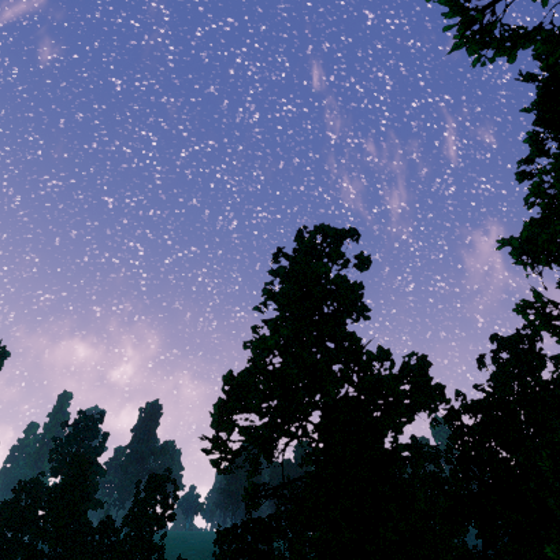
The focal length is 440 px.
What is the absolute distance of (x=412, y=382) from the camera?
3446 cm

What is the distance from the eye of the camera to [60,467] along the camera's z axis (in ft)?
233

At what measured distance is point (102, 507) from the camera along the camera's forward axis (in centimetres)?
7099

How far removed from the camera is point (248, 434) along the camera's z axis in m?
36.8

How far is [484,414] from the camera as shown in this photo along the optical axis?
2679 centimetres

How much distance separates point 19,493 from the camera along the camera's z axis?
66.0 metres

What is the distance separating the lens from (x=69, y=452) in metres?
75.4
